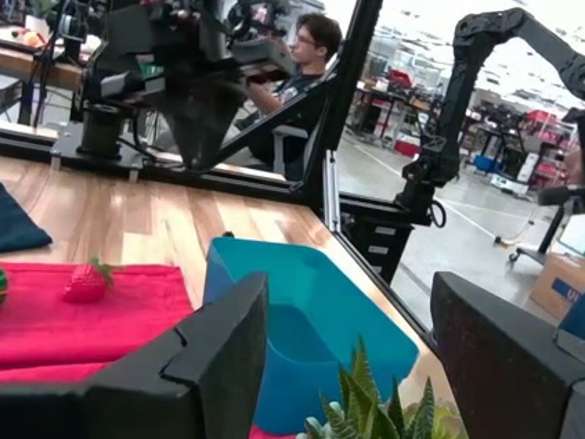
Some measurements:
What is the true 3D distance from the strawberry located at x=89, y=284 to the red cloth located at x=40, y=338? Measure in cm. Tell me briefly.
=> About 6.9 centimetres, straight-line.
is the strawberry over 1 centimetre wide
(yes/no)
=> Yes
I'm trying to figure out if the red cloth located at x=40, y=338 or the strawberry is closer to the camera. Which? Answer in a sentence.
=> That would be the red cloth.
